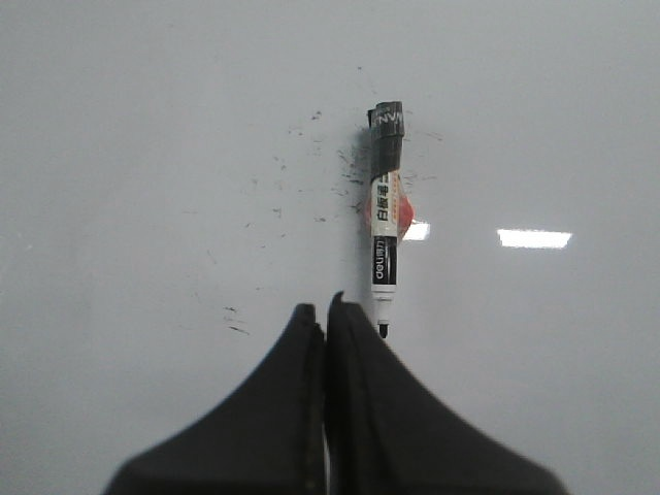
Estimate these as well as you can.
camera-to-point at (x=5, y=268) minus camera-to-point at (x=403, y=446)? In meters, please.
0.264
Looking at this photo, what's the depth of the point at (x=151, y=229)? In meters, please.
0.325
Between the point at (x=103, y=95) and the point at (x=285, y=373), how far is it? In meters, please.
0.306
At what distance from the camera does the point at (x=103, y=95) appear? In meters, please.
0.333
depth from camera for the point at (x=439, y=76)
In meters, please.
0.324
